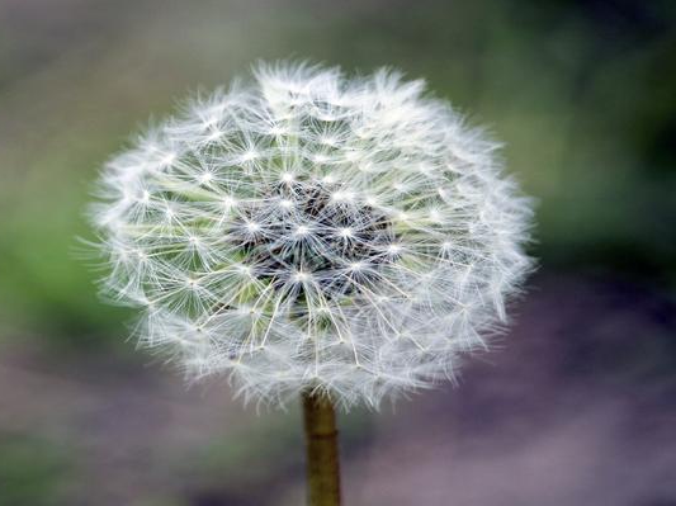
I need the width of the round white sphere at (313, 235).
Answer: Probably around 1.7 inches.
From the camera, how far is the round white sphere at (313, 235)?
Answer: It's 5.7 inches away.
